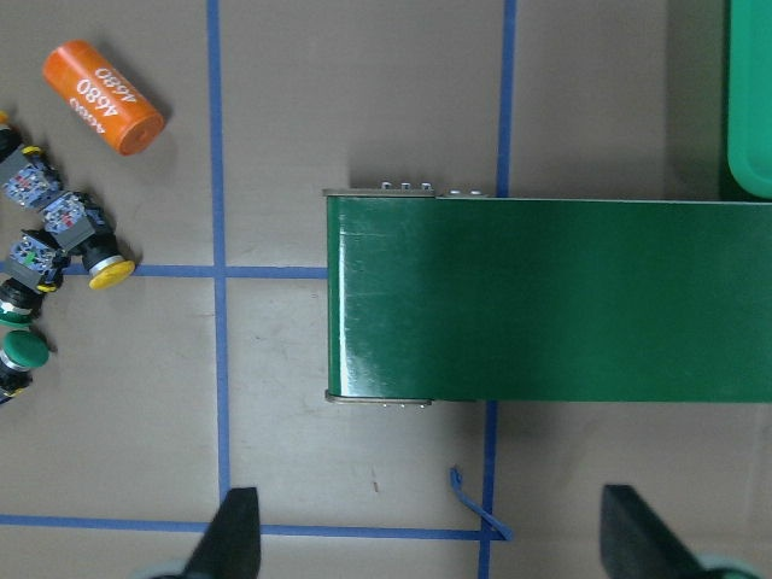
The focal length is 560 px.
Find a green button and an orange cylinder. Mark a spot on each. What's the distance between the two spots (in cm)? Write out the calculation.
Green button: at (25, 349), depth ≈ 46.8 cm
Orange cylinder: at (76, 71), depth ≈ 41.7 cm
Difference across the image ≈ 22.5 cm
Depth difference = 46.8 - 41.7 = 5.1 cm
Distance = sqrt(difference across the image^2 + depth difference^2) = sqrt(22.5^2 + 5.1^2) = 23.1 cm
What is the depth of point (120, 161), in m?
0.469
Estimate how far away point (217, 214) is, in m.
0.474
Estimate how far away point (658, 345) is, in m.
0.410
